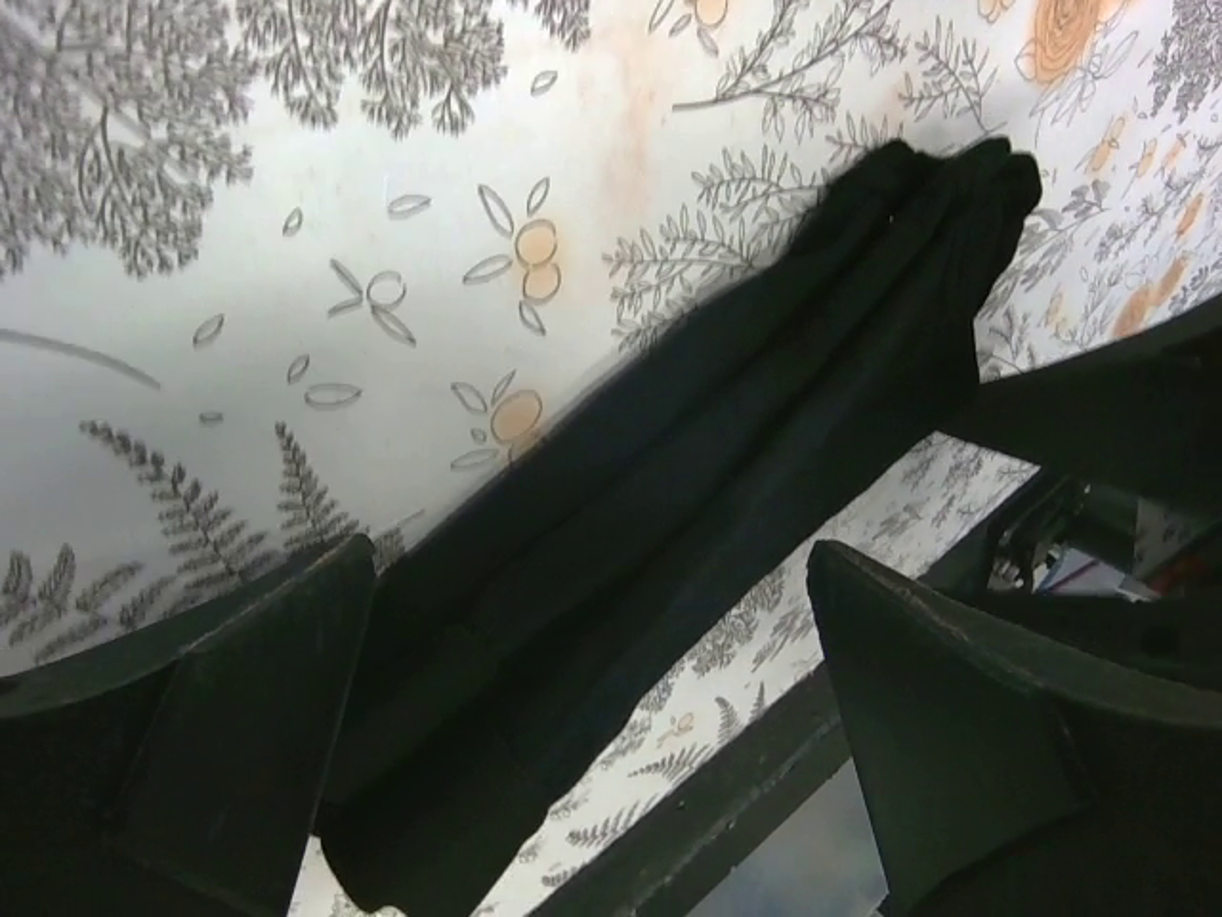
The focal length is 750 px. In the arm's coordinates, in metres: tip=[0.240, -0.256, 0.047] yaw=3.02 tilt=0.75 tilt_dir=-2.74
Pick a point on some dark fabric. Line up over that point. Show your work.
Dark fabric: pixel (527, 625)
Spot straight below the gripper: (523, 505)
Error right in the picture ~ -0.006 m
Error up in the picture ~ -0.025 m
Picture right, in the arm's axes = (cos(yaw), sin(yaw)) = (cos(3.02), sin(3.02)) = (-0.993, 0.121)
Picture up, in the arm's axes = (-sin(yaw), cos(yaw)) = (-0.121, -0.993)
Move = error right * picture right + error up * picture up = -0.006 * (-0.993, 0.121) + (-0.025) * (-0.121, -0.993) = (0.009, 0.024) m
Goal = tip + move = (0.240, -0.256) + (0.009, 0.024) = (0.249, -0.232) m
Distance to move = sqrt(0.009**2 + 0.024**2) = 0.026 m
Lined up to begin with (within 0.02 m)? 0.026 >= 0.02, so no
